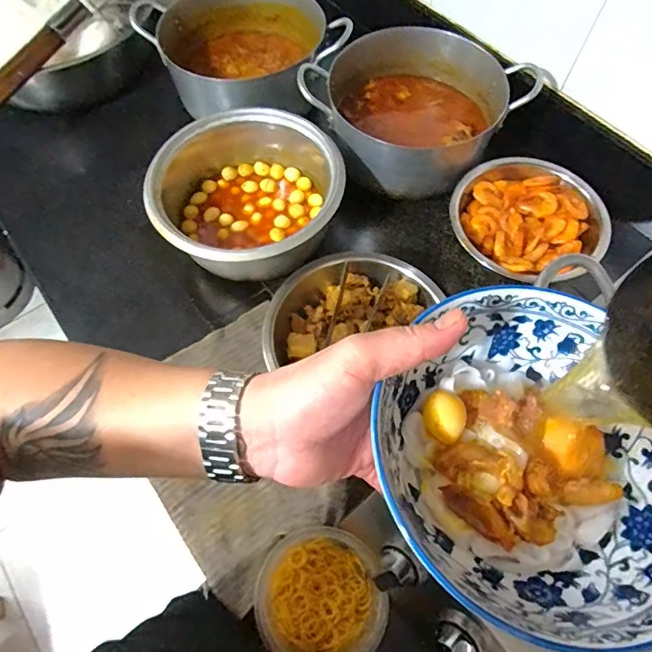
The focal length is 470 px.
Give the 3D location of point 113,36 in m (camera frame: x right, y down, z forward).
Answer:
(-0.380, -0.517, 0.833)

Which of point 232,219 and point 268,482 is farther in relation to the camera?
point 232,219

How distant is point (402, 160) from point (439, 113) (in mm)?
153

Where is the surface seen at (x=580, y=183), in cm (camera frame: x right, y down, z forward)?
(36.0, -20.1, 65.9)

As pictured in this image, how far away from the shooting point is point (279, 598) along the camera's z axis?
510mm

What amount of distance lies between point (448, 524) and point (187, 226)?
2.039 feet

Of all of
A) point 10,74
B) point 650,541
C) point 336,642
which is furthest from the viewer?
point 10,74

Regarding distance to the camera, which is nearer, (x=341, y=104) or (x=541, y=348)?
(x=541, y=348)

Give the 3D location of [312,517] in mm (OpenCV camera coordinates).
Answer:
(-16, 226, 549)

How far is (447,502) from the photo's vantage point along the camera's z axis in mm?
247

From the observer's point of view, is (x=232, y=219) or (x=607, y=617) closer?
(x=607, y=617)

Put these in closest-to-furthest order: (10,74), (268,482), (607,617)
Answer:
(607,617) → (268,482) → (10,74)

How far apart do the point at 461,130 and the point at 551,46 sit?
0.577ft

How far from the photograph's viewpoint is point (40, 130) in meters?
0.86

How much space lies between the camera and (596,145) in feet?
2.42

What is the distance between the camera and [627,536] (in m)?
0.24

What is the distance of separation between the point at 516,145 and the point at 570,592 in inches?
29.14

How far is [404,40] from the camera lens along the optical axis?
2.600ft

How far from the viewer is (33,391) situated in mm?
255

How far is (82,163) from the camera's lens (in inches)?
36.75

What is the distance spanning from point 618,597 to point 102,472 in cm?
27.2

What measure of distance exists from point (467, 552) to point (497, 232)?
550 millimetres

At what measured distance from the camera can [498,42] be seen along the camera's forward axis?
806mm
